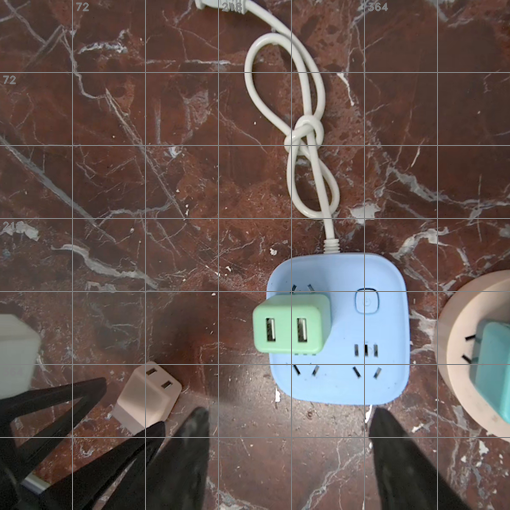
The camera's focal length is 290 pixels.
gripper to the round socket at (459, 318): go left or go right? Right.
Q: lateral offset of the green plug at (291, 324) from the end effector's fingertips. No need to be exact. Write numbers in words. Four millimetres to the right.
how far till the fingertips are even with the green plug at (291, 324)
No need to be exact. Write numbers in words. Sixty-five millimetres.
